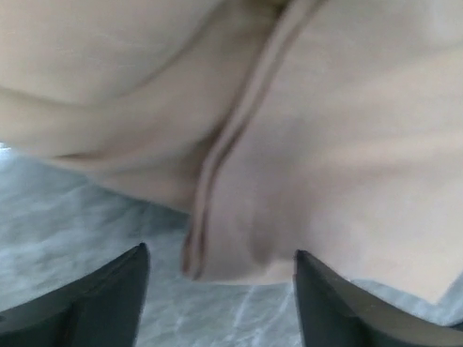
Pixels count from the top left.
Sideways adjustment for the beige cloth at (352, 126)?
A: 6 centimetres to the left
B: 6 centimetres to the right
B
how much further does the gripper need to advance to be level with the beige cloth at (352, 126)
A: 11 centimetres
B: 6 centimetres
B
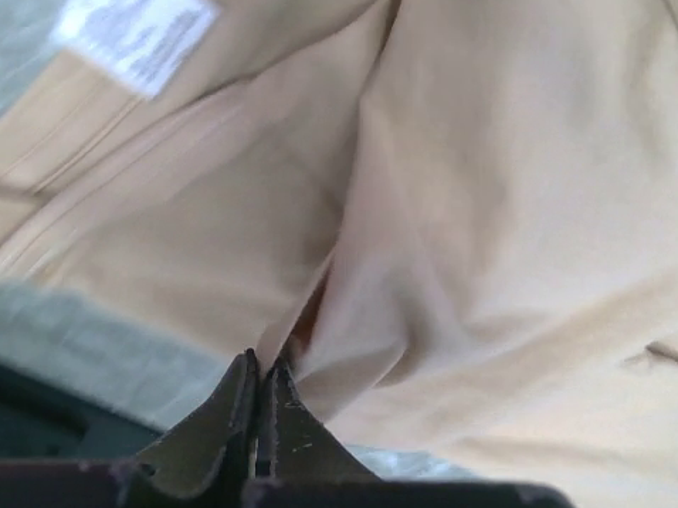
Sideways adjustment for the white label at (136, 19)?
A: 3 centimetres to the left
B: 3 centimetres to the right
A
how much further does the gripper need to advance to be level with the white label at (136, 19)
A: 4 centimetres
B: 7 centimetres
B
